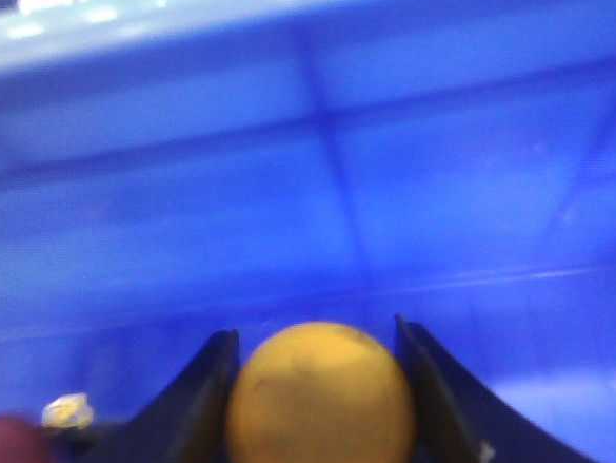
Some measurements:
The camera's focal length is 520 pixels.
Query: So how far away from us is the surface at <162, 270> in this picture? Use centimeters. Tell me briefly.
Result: The surface at <162, 270> sits about 18.9 centimetres away.
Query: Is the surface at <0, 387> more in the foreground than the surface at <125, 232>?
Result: No
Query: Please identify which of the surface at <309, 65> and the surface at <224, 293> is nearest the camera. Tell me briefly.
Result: I'd say the surface at <309, 65>.
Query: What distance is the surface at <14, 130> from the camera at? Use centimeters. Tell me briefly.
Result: It's roughly 11.3 centimetres from the lens.
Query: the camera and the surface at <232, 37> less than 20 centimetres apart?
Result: Yes
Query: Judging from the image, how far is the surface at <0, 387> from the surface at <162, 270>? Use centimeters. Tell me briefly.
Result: 11.5 centimetres
